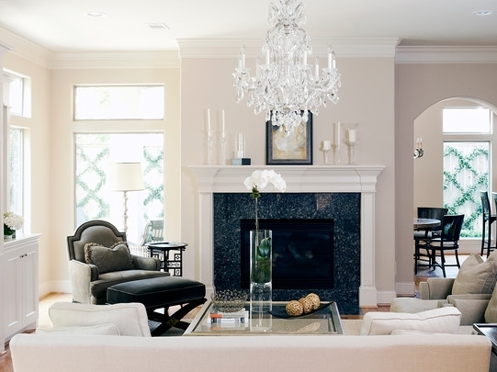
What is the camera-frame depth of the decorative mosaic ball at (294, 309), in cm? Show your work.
Edges: (285, 308), (303, 308)
Real size parallel to the image plane ~ 13.0 cm
Size in the image = 303 - 285 = 18 px
Focal length ~ 620 px
Distance = focal length * real size / size in the image = 620 * 13.0 / 18 = 447.8 cm
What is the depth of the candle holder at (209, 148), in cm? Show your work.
Edges: (210, 132), (210, 165)
Real size parallel to the image plane ~ 35.4 cm
Size in the image = 165 - 132 = 33 px
Distance = focal length * real size / size in the image = 620 * 35.4 / 33 = 665.1 cm
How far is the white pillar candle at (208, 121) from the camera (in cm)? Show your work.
Edges: (207, 108), (209, 136)
Real size parallel to the image plane ~ 29.8 cm
Size in the image = sqrt((209 - 207)**2 + (136 - 108)**2) = 28 px
Distance = focal length * real size / size in the image = 620 * 29.8 / 28 = 659.9 cm
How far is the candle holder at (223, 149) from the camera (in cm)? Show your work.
Edges: (223, 133), (223, 165)
Real size parallel to the image plane ~ 34.4 cm
Size in the image = 165 - 133 = 32 px
Distance = focal length * real size / size in the image = 620 * 34.4 / 32 = 666.5 cm
